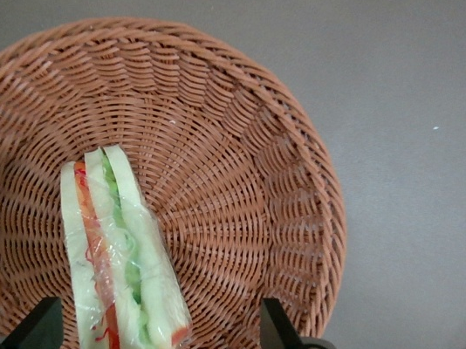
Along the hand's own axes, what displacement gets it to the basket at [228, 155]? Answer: right by 4.2 cm; up by 6.6 cm; forward by 10.2 cm
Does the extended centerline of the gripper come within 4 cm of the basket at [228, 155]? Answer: no
